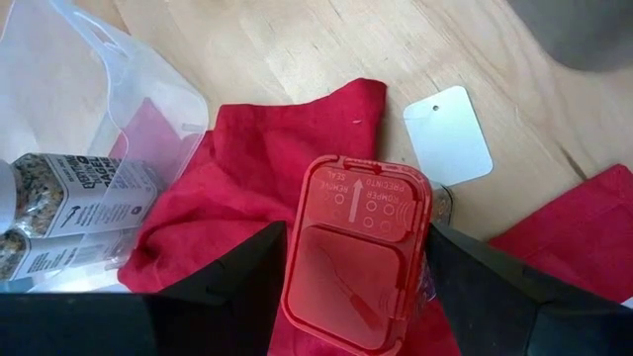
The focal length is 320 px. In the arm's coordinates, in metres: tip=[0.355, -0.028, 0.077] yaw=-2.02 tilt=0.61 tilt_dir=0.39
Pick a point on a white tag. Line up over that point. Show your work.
White tag: at (447, 133)
Going straight down, the gripper lands at: (348, 237)
Gap right in the picture: about 0.024 m
Gap up in the picture: about 0.048 m
Picture right, in the arm's axes = (cos(yaw), sin(yaw)) = (cos(-2.02), sin(-2.02)) = (-0.434, -0.901)
Picture up, in the arm's axes = (-sin(yaw), cos(yaw)) = (0.901, -0.434)
Move = gap right * picture right + gap up * picture up = 0.024 * (-0.434, -0.901) + 0.048 * (0.901, -0.434) = (0.033, -0.042) m
Target = tip + move = (0.355, -0.028) + (0.033, -0.042) = (0.388, -0.070) m
Length of the move = sqrt(0.033^2 + (-0.042)^2) = 0.053 m
Lined up before moving (within 0.02 m)? 0.053 >= 0.02, so no
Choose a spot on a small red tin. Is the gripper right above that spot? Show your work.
Small red tin: at (358, 251)
Going straight down, the gripper lands at: (348, 237)
Gap right in the picture: about 0.005 m
Gap up in the picture: about -0.003 m
Picture right, in the arm's axes = (cos(yaw), sin(yaw)) = (cos(-2.02), sin(-2.02)) = (-0.434, -0.901)
Picture up, in the arm's axes = (-sin(yaw), cos(yaw)) = (0.901, -0.434)
Move = gap right * picture right + gap up * picture up = 0.005 * (-0.434, -0.901) + (-0.003) * (0.901, -0.434) = (-0.005, -0.003) m
Target = tip + move = (0.355, -0.028) + (-0.005, -0.003) = (0.350, -0.031) m
Length of the move = sqrt((-0.005)^2 + (-0.003)^2) = 0.006 m
Lined up (within 0.02 m)? 0.006 < 0.02, so yes
